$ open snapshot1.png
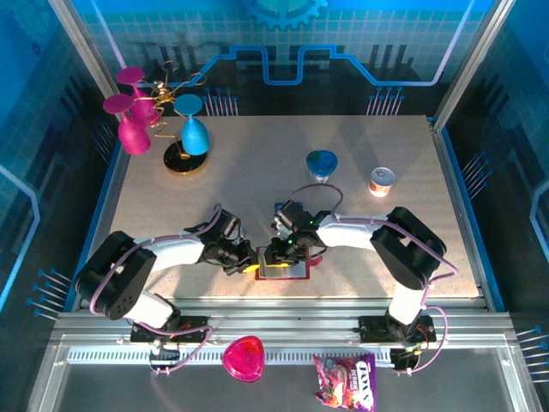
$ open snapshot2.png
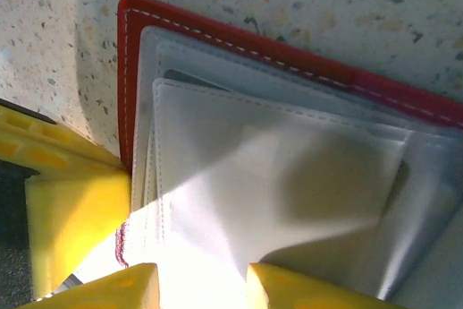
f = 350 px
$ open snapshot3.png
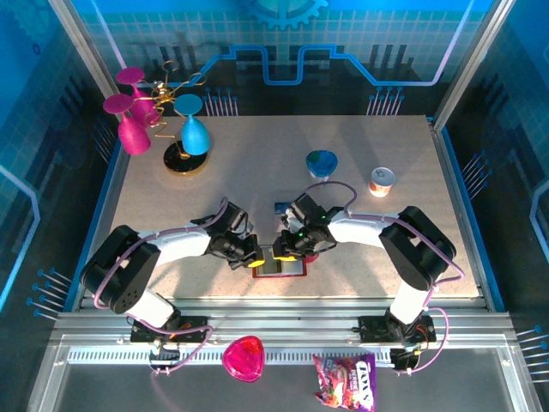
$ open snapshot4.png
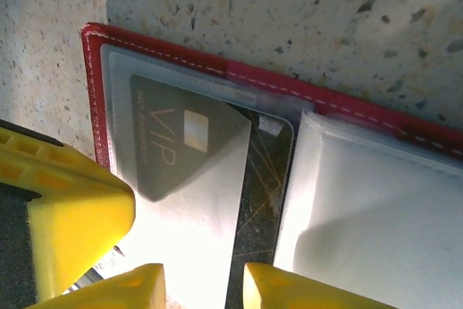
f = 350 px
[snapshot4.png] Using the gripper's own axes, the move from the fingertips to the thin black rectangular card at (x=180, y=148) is 1 centimetre to the left, 2 centimetres up and 3 centimetres forward.
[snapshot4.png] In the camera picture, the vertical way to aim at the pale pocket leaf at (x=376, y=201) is up.
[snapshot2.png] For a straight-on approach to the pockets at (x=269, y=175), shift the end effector 1 centimetre to the right and 3 centimetres up.
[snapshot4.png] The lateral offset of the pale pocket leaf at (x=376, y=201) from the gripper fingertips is 4 centimetres to the right.
